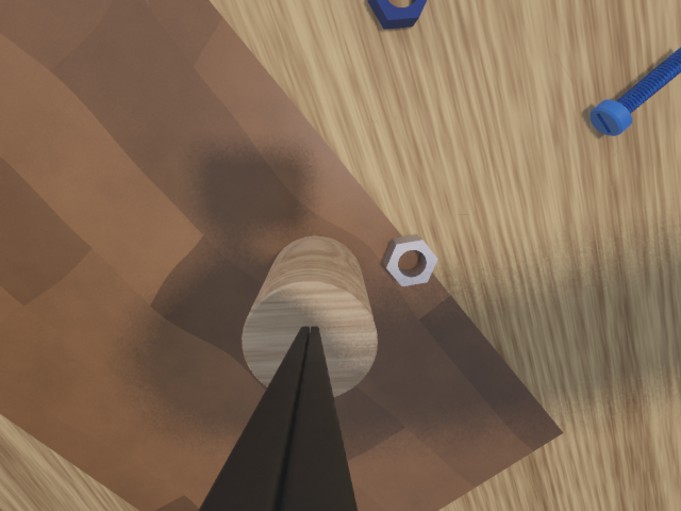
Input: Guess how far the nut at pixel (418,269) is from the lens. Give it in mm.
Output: Roughly 206 mm
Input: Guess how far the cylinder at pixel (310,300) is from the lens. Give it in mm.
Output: Roughly 137 mm
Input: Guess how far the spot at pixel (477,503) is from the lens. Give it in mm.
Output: Roughly 275 mm
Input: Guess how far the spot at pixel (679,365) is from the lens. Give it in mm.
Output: Roughly 242 mm
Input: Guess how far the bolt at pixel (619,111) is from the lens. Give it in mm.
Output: Roughly 174 mm
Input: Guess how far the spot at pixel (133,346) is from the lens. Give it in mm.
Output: Roughly 224 mm
